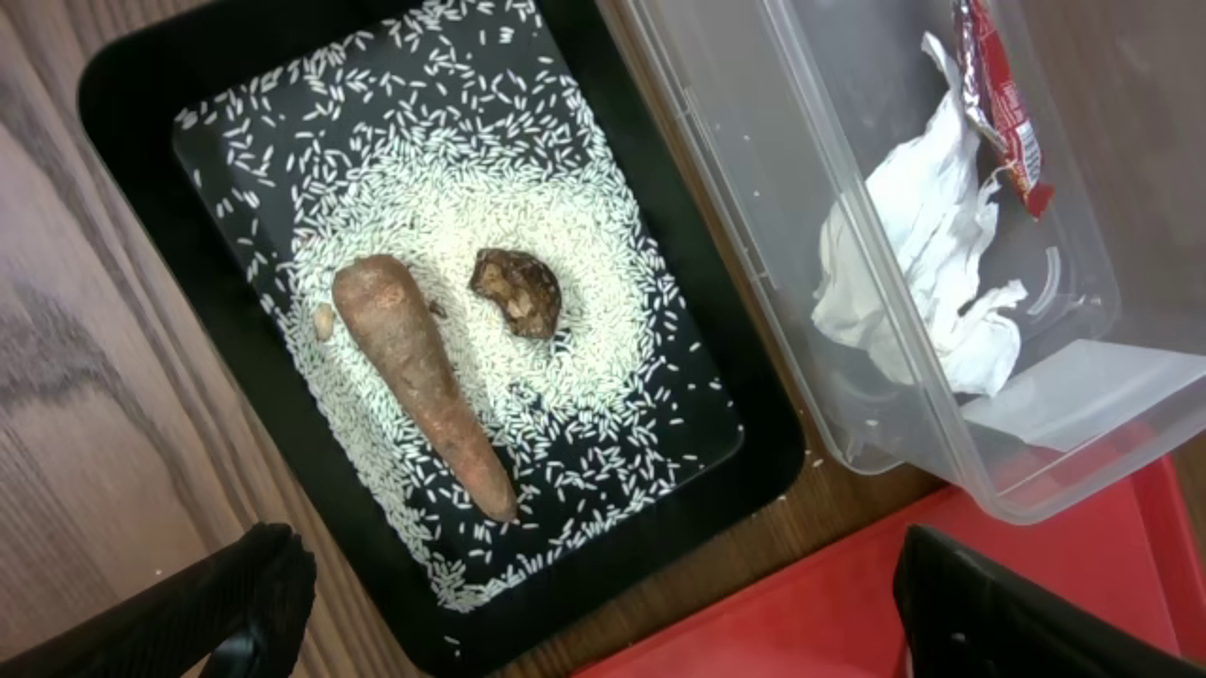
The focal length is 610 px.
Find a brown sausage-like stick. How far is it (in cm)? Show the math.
Location: (379, 298)
Endpoints: (357, 260), (497, 521)
Size in pixels = sqrt((497 - 357)^2 + (521 - 260)^2) = 296 px
Physical size: about 12.3 cm
Distance = focal length * physical size / size in pixels = 610 * 12.3 / 296 = 25.3 cm
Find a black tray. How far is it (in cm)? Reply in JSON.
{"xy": [195, 55], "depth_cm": 22.9}
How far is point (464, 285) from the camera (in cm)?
26.9
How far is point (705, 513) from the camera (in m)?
0.287
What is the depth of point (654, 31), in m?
0.267
